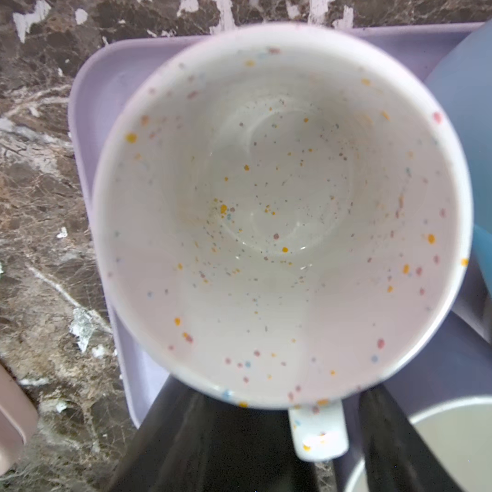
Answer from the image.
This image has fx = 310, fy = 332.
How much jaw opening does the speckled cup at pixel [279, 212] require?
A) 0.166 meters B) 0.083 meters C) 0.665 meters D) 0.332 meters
B)
